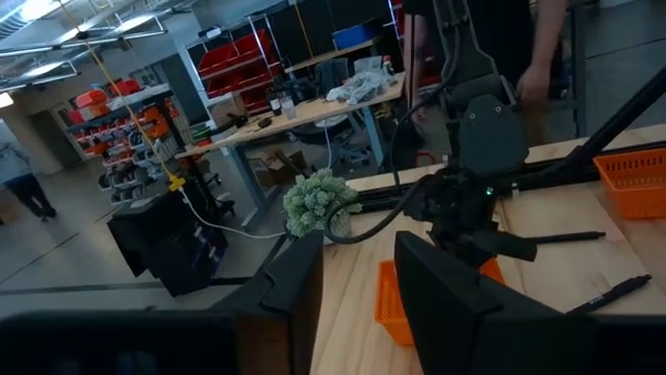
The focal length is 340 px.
> Quick one: the spot at (509,134) nearer the lens than the spot at (640,256)? True or false?
True
> Depth reading at the spot at (154,111)? Answer in a sentence.
It's about 258 cm away.
> How much distance separates the camera from the spot at (169,134)? Answer in a sentence.
That's 264 cm.
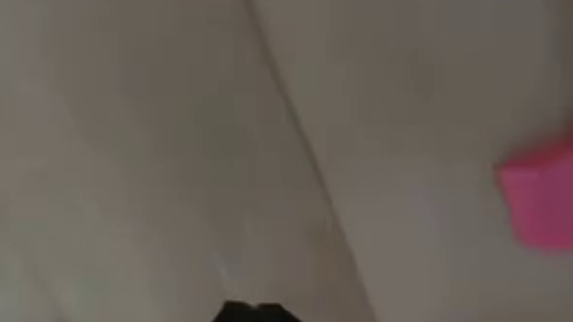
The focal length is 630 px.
> Depth reading at the spot at (384,255)? Answer in a sentence.
It's about 14 cm away.
> How much distance separates the camera from the spot at (118,6)? Answer in a sentence.
That's 12 cm.
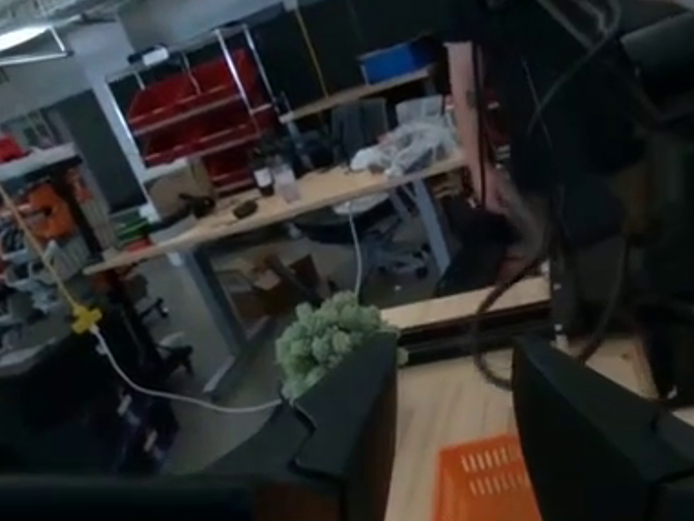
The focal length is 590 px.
> Depth reading at the spot at (634,505)? Answer in a sentence.
It's about 6 cm away.
> How much distance separates the camera from the spot at (343,11)? Answer in a sentence.
That's 436 cm.
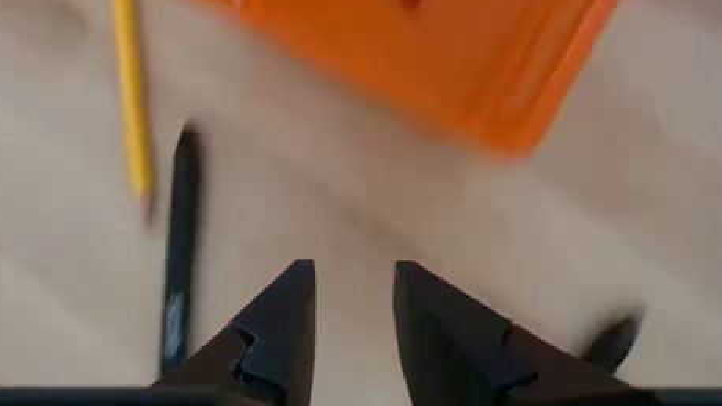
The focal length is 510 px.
> Depth reading at the spot at (531,306)? Answer in a sentence.
It's about 18 cm away.
> How much distance separates the camera from the spot at (587,344)? Answer in a sentence.
That's 18 cm.
